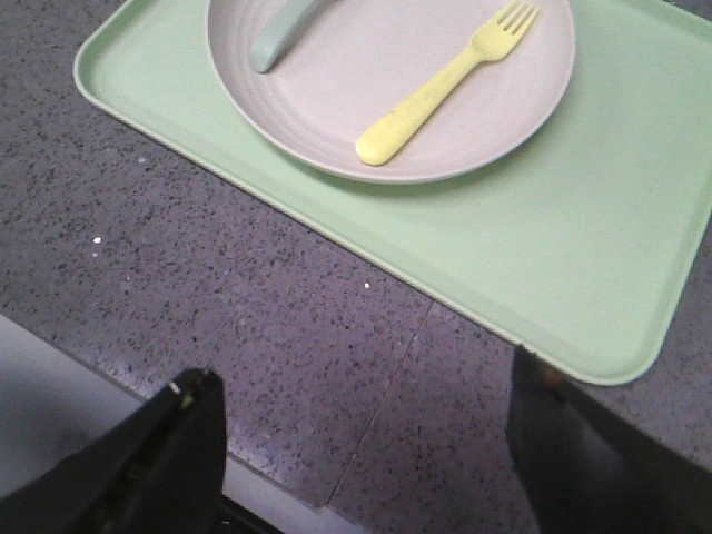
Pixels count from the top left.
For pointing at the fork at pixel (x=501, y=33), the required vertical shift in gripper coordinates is up.
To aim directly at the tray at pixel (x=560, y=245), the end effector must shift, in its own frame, down.
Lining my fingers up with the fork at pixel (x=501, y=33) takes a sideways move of 0.093m right.
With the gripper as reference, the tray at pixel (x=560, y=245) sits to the right.
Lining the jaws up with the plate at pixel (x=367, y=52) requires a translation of 0.005m right and 0.068m up.
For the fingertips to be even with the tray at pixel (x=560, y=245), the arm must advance 0.201m.
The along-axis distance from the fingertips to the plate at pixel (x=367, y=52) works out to 0.285m.
